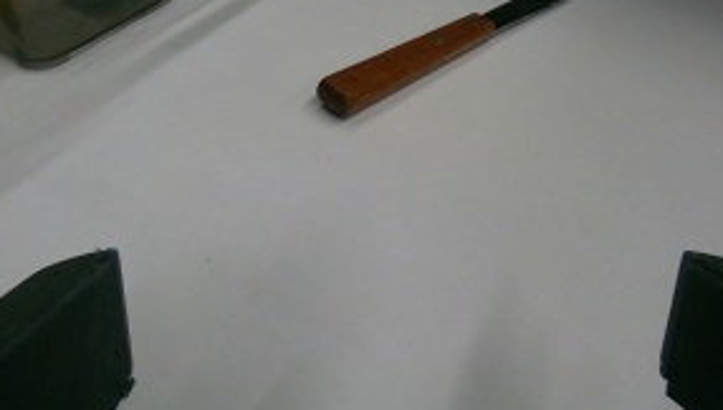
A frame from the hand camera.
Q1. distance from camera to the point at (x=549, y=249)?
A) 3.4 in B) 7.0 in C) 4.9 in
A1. B)

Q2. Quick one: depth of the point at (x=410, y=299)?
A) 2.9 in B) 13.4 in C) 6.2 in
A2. C)

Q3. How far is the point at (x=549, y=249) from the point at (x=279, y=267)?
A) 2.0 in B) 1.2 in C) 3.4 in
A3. C)

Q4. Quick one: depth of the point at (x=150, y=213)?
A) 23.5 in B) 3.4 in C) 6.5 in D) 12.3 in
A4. C)

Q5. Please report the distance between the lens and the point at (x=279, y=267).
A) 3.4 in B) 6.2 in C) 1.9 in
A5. B)

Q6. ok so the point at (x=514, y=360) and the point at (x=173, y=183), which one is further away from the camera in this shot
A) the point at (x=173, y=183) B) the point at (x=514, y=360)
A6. A)

